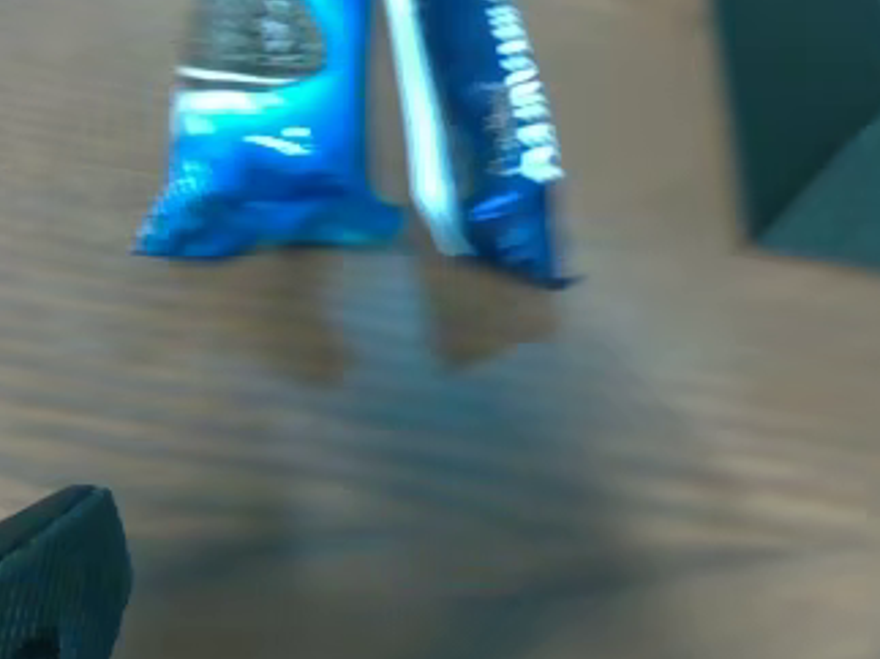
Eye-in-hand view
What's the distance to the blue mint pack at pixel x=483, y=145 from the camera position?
Close to 22.9 centimetres.
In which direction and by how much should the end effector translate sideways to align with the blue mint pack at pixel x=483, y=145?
About 1.0 centimetres left, I think.
